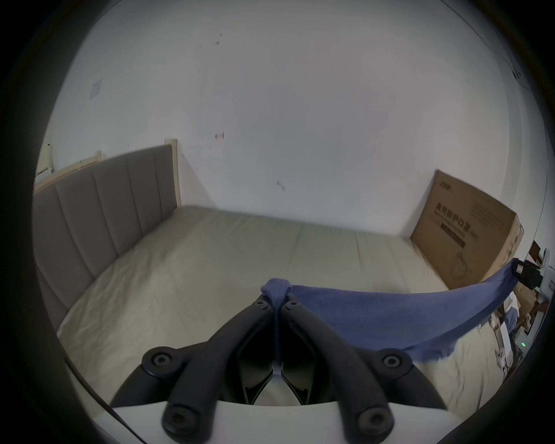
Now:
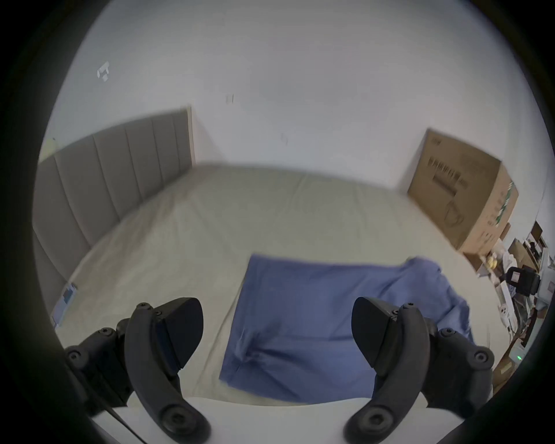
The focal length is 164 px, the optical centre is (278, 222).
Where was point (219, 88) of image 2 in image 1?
[208, 121]
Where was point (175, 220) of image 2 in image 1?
[152, 299]
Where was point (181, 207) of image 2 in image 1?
[159, 278]
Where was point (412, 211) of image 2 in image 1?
[418, 266]
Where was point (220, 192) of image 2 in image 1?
[203, 258]
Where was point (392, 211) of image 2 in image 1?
[398, 273]
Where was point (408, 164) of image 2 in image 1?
[413, 209]
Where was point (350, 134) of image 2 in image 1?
[355, 181]
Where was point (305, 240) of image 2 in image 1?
hidden
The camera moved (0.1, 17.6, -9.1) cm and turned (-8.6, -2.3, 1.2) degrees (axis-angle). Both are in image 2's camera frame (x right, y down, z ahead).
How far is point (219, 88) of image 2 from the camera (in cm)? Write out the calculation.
Match in image 1: (208, 121)
Lens distortion: too large to triangulate
Estimated depth ≈ 68.4 cm
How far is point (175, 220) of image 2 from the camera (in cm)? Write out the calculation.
Match in image 1: (152, 299)
Lens distortion: too large to triangulate
Estimated depth ≈ 47.2 cm
